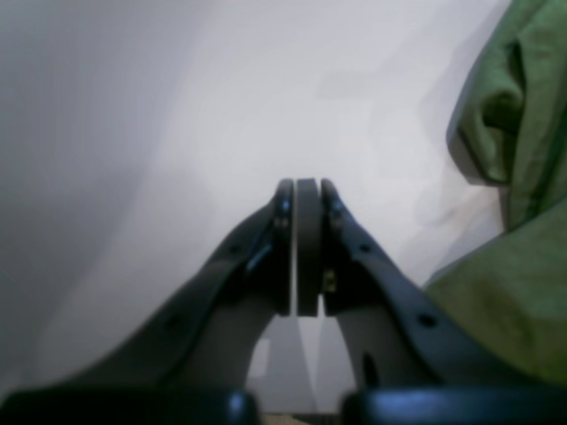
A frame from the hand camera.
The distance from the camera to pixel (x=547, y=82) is 14 cm.
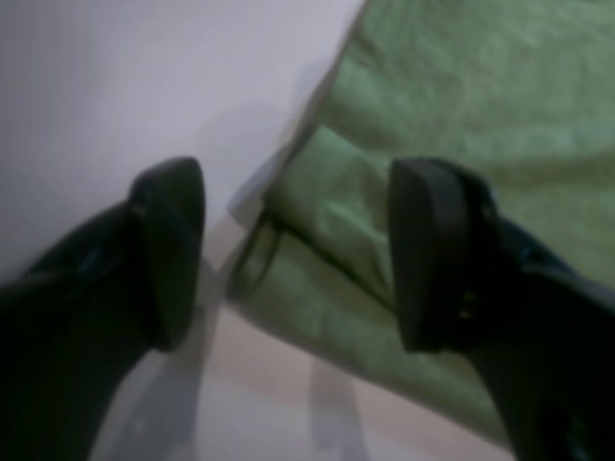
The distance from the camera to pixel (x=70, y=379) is 7 cm.
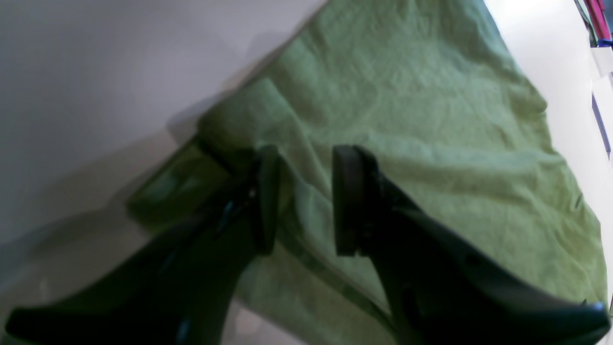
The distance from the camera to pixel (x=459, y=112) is 24 cm.
